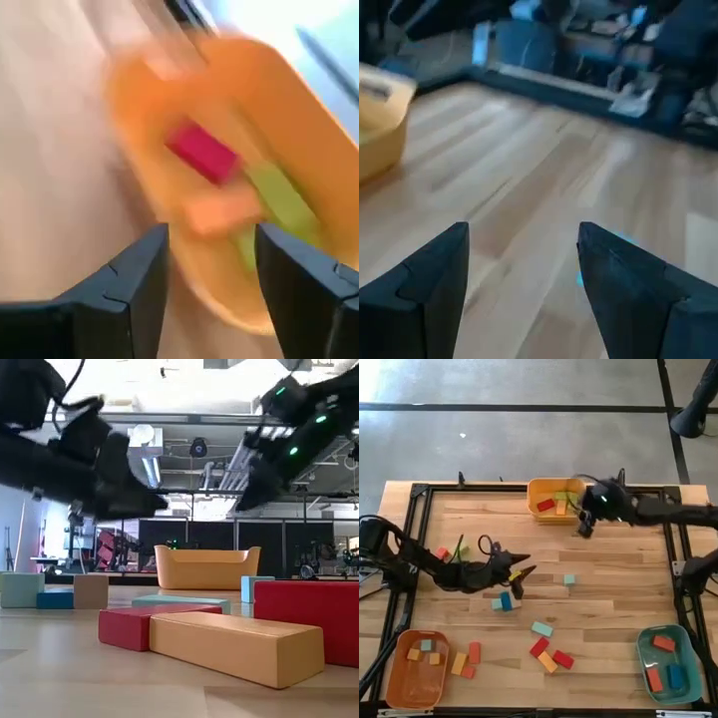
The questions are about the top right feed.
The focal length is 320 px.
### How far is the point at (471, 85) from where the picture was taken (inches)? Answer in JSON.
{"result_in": 24.1}

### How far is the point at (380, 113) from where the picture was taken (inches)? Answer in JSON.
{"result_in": 13.7}

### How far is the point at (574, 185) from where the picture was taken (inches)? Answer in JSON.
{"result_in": 14.1}

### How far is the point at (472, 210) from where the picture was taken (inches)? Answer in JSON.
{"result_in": 11.4}

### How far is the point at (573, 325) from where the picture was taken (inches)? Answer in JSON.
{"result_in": 8.2}

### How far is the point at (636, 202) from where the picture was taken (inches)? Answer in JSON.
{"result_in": 14.0}

